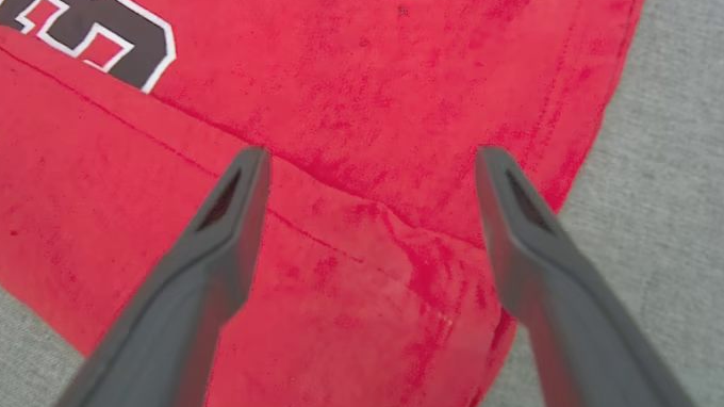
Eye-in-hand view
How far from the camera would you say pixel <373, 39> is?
Depth: 7.1 inches.
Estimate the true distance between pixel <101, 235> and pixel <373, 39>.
~4.4 inches
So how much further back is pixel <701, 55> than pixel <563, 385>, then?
Pixel <701, 55> is farther by 4.1 inches.
